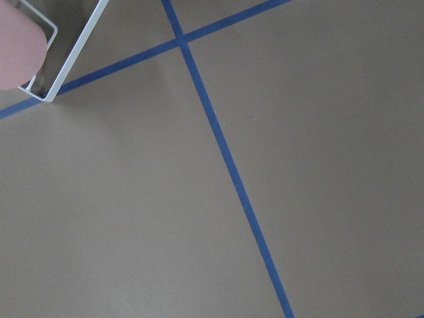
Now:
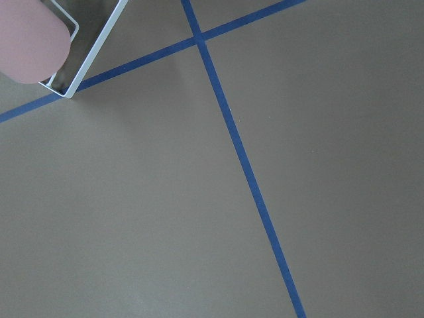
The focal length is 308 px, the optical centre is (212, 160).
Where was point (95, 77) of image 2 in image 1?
[75, 81]
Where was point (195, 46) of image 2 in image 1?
[178, 47]
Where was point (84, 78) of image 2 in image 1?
[65, 81]
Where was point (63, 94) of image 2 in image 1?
[43, 98]
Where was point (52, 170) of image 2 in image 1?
[34, 177]
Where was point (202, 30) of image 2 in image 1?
[184, 32]
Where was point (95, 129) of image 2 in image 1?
[77, 134]
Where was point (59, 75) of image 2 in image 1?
[39, 78]
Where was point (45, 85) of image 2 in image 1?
[24, 89]
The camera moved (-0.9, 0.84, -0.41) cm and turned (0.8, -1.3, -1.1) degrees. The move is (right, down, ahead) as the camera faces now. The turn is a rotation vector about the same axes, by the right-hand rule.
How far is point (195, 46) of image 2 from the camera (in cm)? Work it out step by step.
In image 1: (178, 47)
Lens distortion: small
Corrected for the turn = (178, 47) rotated by (-0.8, 1.3, 1.1) degrees = (187, 52)
Shift in x = 187 − 195 = -8 px, too small to triangulate
Estimated depth ≈ 36.0 cm
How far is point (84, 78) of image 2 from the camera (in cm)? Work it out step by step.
In image 1: (65, 81)
Lens distortion: small
Corrected for the turn = (65, 81) rotated by (-0.8, 1.3, 1.1) degrees = (75, 84)
Shift in x = 75 − 84 = -9 px, too small to triangulate
Estimated depth ≈ 36.8 cm
